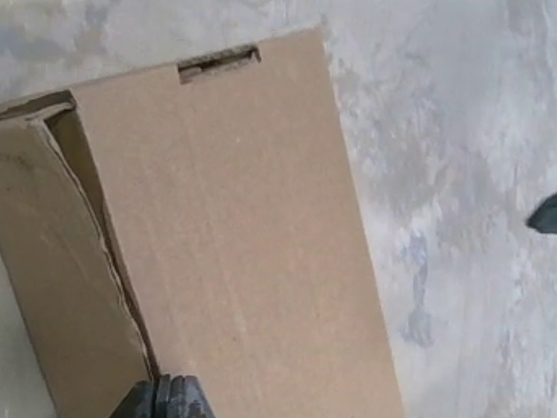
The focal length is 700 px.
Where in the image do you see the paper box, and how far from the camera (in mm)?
(237, 250), 167 mm

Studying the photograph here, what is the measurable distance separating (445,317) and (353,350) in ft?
0.594

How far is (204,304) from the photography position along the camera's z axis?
157 millimetres

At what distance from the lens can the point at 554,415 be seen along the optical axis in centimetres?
50.3

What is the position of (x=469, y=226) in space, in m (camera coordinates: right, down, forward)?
(0.105, 0.011, 0.404)

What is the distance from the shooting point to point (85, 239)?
14.1 centimetres

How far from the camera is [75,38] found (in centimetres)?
19.8

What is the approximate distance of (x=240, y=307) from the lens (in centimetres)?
16.6

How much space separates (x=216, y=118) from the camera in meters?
0.164

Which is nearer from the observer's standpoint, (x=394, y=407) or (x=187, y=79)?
(x=187, y=79)

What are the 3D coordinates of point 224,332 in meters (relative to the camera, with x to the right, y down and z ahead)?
(-0.013, 0.029, 0.162)

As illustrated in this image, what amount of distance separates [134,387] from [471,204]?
30.3 centimetres

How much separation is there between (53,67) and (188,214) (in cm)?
6.8

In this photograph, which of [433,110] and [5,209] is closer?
[5,209]

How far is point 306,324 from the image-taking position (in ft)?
0.613

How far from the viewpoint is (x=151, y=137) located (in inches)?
5.81

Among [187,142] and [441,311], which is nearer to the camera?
[187,142]

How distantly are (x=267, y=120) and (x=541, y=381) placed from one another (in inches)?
15.04
